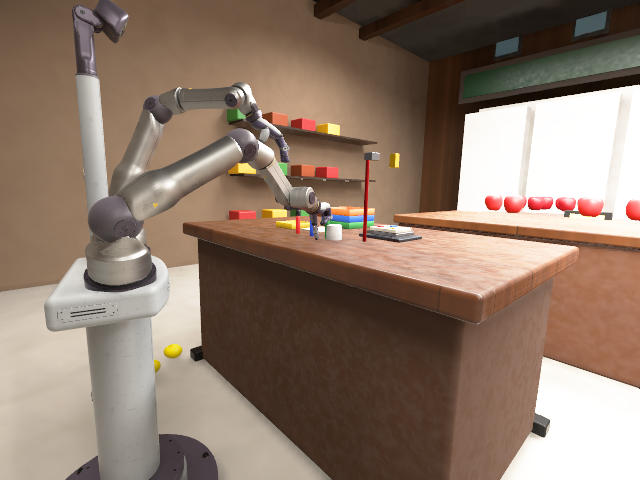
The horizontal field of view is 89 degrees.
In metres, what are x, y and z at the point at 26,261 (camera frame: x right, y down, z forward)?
(-2.948, 0.216, 3.294)

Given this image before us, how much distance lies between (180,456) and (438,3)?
6.085 metres

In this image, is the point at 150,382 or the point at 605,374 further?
the point at 605,374

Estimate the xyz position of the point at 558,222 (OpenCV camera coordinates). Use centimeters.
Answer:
(177.7, -13.0, 244.3)

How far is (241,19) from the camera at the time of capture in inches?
175.74

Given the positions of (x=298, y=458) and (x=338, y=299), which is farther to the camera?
(x=298, y=458)

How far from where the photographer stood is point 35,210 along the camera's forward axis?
129.51 inches

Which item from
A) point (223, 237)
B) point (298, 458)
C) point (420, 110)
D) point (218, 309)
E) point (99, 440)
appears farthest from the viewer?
point (420, 110)

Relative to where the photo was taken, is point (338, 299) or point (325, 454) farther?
point (325, 454)

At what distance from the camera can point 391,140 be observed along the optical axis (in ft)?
23.095

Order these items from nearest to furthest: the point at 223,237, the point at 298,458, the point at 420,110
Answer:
1. the point at 298,458
2. the point at 223,237
3. the point at 420,110

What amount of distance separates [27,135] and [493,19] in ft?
22.716

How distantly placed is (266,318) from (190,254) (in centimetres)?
334.0

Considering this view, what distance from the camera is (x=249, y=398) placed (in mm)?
1620

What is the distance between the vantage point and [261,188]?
5022mm

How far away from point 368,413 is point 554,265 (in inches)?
30.71

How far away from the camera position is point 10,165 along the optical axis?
3126mm

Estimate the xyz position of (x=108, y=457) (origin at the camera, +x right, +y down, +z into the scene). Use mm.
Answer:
(-630, 648, 977)

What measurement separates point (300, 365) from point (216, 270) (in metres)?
0.758

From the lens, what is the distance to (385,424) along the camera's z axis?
3.242 feet

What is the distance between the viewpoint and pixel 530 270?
0.931 m

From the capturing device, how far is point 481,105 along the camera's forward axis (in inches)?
270.43

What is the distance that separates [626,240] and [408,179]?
606.8 centimetres
